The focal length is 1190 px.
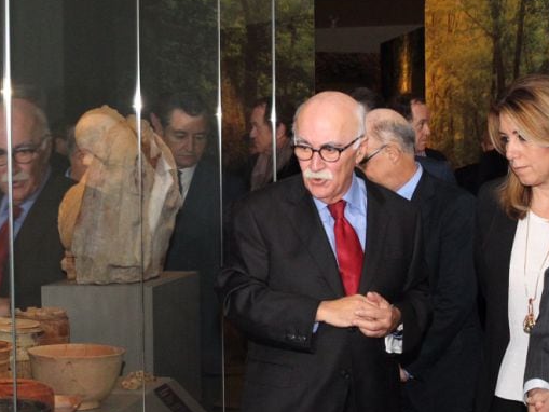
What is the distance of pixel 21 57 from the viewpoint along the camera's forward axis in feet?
10.9

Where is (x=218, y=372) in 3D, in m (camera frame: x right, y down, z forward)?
(-0.25, 0.74, 5.28)

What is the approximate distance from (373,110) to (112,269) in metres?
1.13

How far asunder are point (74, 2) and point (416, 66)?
1290cm

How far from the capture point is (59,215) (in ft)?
12.1

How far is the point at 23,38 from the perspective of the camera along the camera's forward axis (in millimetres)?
3339

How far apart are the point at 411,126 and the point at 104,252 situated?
120cm

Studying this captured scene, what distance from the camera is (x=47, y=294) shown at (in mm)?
3596

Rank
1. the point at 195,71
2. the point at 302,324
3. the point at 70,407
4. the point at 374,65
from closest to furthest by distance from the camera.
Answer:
the point at 302,324
the point at 70,407
the point at 195,71
the point at 374,65

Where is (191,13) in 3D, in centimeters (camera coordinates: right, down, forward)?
(-34, -80, 495)

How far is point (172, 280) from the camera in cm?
475

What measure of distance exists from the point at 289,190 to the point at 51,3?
37.2 inches

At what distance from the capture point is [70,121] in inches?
147

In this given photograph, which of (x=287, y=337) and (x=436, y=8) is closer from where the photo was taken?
(x=287, y=337)

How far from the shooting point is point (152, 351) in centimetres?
449

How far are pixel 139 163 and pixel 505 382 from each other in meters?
1.71

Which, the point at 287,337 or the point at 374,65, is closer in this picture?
the point at 287,337

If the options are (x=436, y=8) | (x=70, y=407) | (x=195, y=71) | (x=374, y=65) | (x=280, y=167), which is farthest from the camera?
(x=374, y=65)

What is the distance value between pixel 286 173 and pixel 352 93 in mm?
1045

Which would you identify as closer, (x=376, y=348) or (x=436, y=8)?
(x=376, y=348)

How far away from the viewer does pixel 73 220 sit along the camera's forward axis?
3.82m

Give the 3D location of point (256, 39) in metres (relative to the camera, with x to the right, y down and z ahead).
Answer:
(-0.09, -0.82, 5.89)

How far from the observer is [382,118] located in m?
4.30
